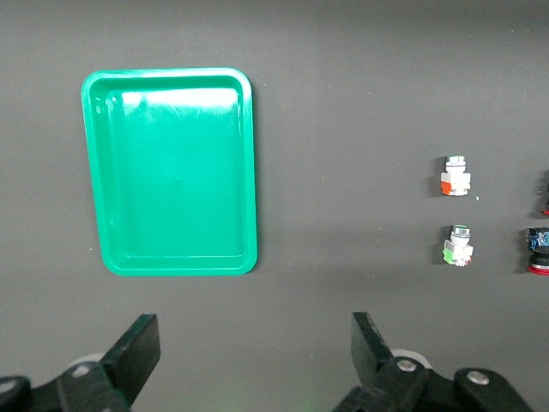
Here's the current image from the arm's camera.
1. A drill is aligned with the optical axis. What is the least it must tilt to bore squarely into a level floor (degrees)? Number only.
11
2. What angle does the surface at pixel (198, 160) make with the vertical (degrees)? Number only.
90
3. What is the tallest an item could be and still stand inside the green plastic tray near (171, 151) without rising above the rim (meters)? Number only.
0.03
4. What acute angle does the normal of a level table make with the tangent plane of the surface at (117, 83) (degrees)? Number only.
37
